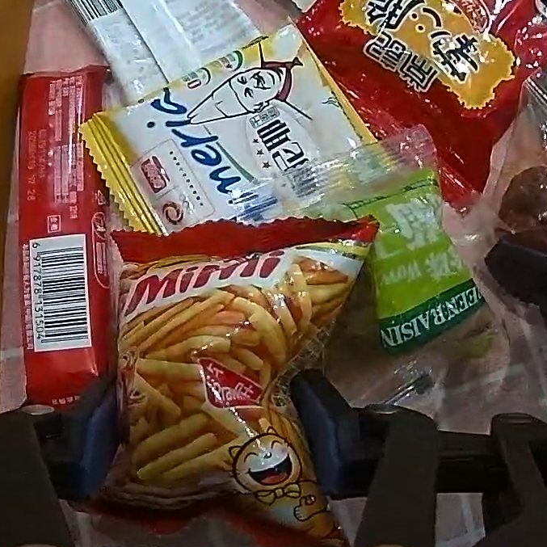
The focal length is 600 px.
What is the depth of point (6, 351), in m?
0.18
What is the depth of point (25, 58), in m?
0.22
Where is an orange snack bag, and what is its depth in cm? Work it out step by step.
Pixel: (224, 309)
Edges: (215, 496), (246, 224)
Apparent size = √((246 - 215)² + (496 - 224)²) = 274 px
Physical size ≈ 6.2 cm
Distance from the camera = focal length × physical size / apparent size = 600 × 6.2 / 274 = 13.6 cm
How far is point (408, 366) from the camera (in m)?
0.15
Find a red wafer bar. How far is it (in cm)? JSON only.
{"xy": [58, 181], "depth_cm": 18.5}
